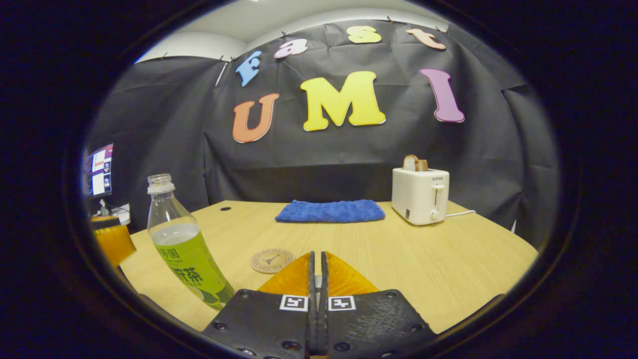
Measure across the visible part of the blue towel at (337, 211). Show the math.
Actual span ≈ 34.5 cm
Opposite edges: (280, 211), (383, 211)
Apparent span = 383 - 280 = 103 px
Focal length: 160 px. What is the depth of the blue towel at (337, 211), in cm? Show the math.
Distance = focal length · actual span / apparent span = 160 · 34.5 / 103 = 53.6 cm
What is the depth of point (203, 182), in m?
0.86
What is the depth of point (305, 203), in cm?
61.5
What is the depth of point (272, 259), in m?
0.27
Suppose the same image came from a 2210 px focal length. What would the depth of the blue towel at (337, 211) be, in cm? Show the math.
Distance = focal length · actual span / apparent span = 2210 · 34.5 / 103 = 740.2 cm
